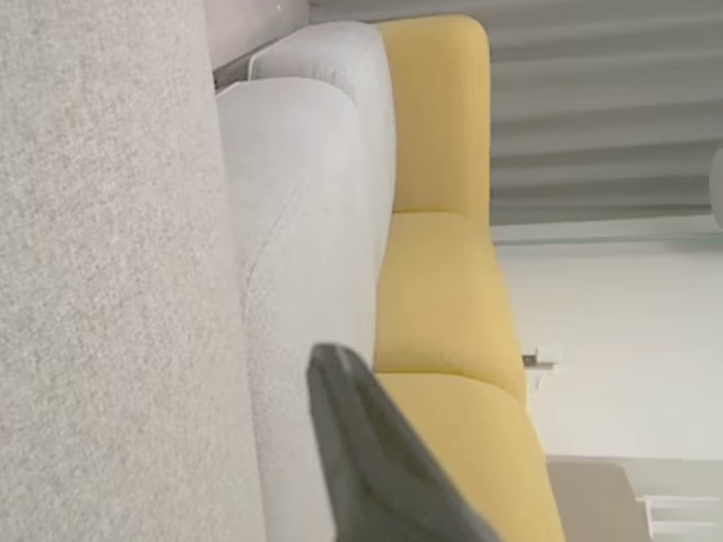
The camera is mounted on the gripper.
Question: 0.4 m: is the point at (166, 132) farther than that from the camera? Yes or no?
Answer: No.

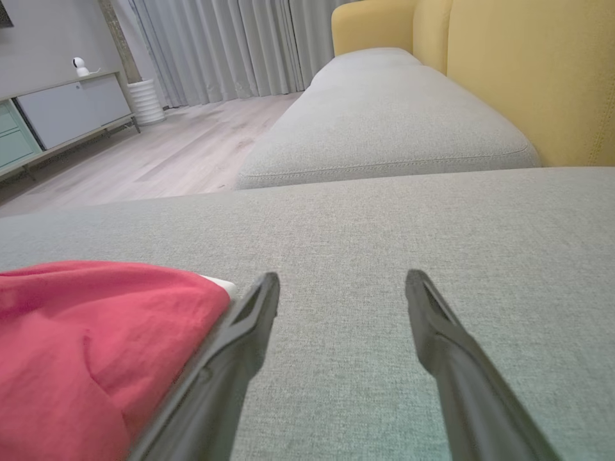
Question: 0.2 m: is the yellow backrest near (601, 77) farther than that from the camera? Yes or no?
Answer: Yes.

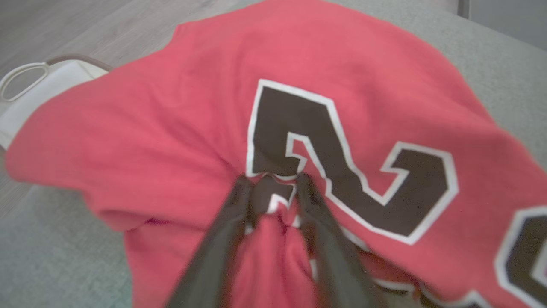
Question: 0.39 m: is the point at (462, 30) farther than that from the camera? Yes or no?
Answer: No.

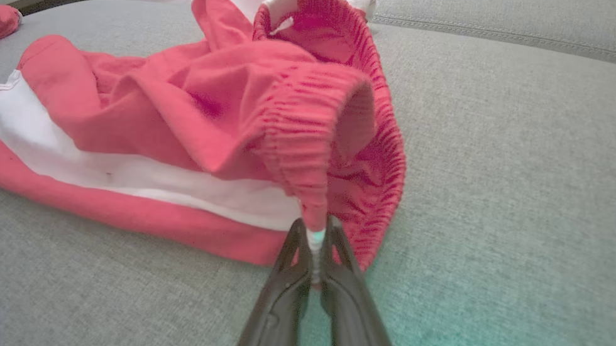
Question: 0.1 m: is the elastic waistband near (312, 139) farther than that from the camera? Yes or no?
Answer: No.

